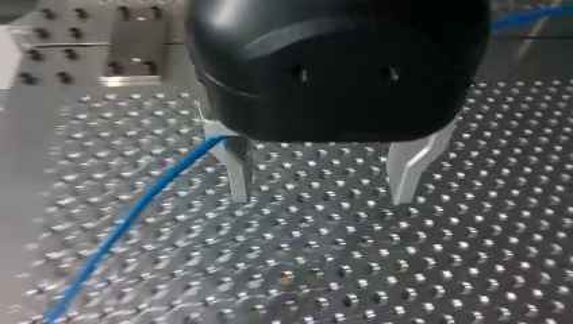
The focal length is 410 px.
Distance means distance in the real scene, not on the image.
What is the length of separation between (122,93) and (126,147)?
5.9 cm

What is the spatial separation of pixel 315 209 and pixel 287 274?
5.6 cm

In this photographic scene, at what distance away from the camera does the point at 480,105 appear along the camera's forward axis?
381 mm

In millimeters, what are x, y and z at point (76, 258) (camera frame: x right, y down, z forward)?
(-139, 54, 267)

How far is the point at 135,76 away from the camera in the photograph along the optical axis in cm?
35.7

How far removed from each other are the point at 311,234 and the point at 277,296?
0.166 feet

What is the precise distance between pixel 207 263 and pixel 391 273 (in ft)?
0.408

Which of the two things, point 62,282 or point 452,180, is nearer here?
point 62,282

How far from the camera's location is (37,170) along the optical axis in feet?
0.987

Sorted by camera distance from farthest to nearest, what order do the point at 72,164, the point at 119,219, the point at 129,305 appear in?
the point at 72,164, the point at 119,219, the point at 129,305

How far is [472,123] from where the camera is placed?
368mm

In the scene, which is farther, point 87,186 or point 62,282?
point 87,186

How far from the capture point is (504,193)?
12.87 inches

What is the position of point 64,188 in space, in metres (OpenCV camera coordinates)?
(-0.162, 0.010, 0.294)

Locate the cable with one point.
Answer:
(135,216)

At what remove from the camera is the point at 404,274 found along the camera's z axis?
0.281m

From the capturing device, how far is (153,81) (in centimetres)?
36.1

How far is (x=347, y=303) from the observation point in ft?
0.874
